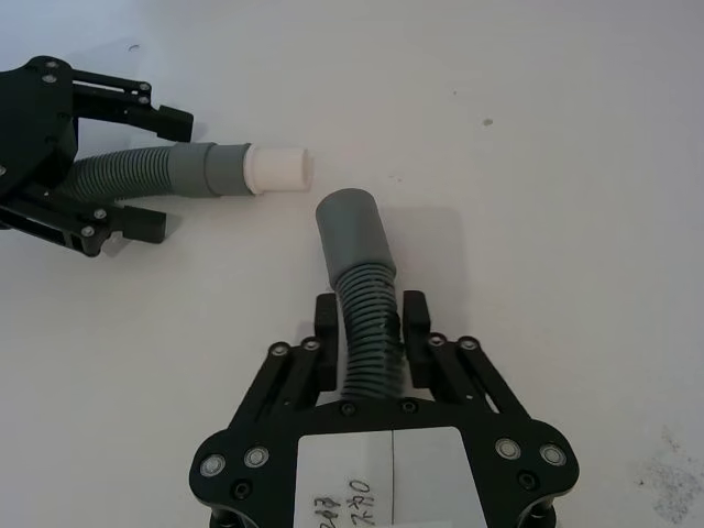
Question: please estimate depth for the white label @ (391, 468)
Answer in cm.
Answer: 8.7 centimetres from the camera.

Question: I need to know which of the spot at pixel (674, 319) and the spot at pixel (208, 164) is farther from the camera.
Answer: It's the spot at pixel (208, 164).

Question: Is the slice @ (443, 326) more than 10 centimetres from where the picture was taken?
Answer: I don't see any slice in this image.

